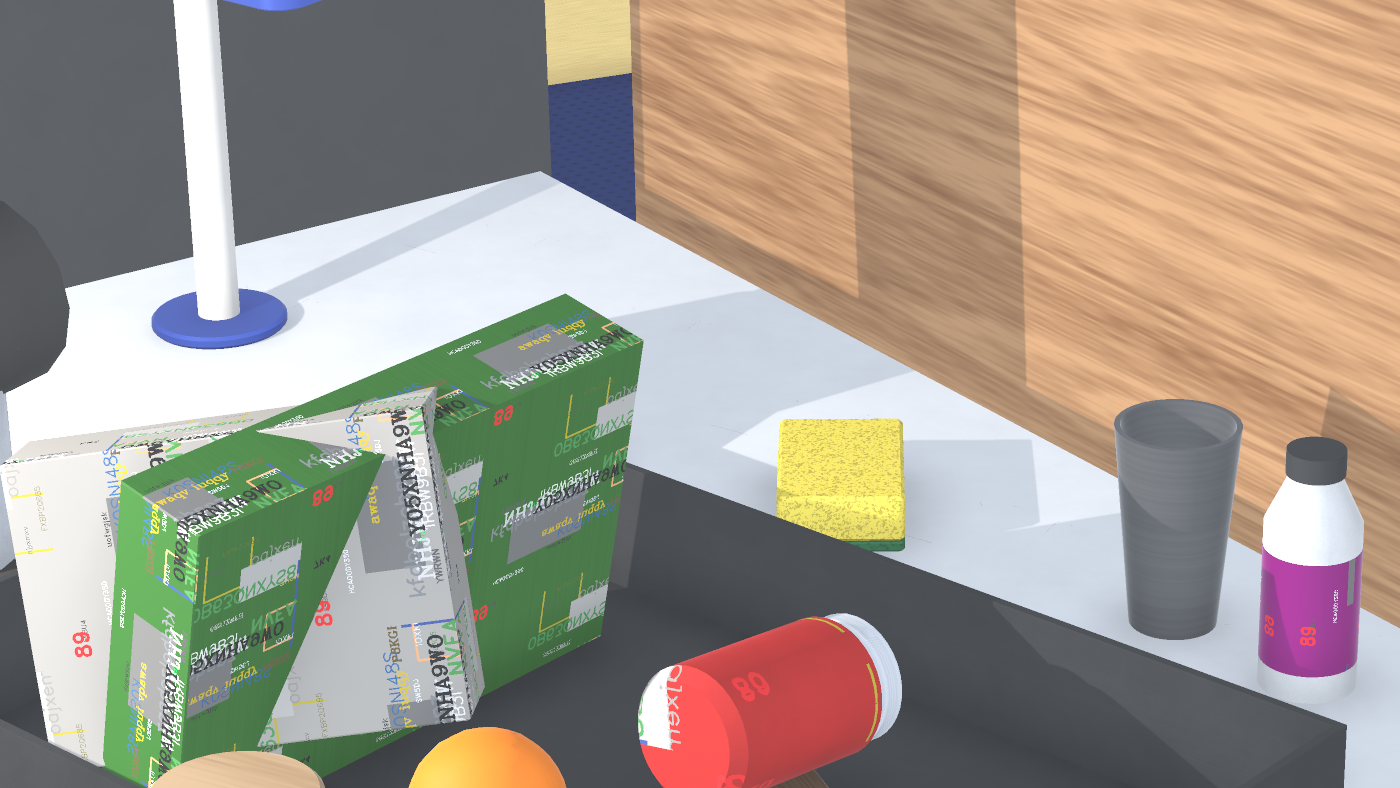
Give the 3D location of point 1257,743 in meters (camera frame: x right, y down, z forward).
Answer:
(0.260, 0.163, 1.822)

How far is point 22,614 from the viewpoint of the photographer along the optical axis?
6.463 ft

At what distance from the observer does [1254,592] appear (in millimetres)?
2079

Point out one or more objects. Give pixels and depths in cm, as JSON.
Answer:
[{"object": "cup", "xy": [1175, 511], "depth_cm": 199.4}, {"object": "box", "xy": [292, 510], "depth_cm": 179.5}]

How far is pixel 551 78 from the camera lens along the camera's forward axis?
5.26 m

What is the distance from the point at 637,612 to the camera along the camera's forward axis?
81.36 inches

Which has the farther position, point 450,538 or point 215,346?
point 215,346

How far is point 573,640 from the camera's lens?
79.72 inches

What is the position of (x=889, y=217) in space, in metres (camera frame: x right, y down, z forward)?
(0.121, -0.113, 2.498)

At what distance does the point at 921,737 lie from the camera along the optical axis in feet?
6.35

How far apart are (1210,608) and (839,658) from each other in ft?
0.94

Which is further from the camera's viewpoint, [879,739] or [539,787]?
[879,739]

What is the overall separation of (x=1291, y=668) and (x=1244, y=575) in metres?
0.14

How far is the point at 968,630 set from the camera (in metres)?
1.93

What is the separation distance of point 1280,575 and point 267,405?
677 mm

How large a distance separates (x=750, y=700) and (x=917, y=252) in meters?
0.75

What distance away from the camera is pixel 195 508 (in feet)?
5.81

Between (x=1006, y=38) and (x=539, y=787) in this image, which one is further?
(x=1006, y=38)
